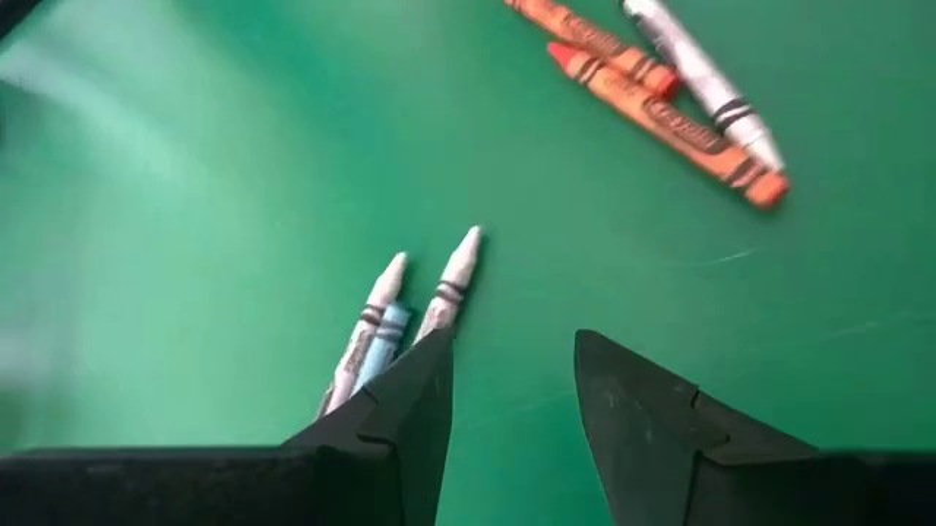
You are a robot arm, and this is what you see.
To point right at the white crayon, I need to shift 5.6 centimetres right and 5.8 centimetres up.
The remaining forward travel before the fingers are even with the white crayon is 4.8 centimetres.
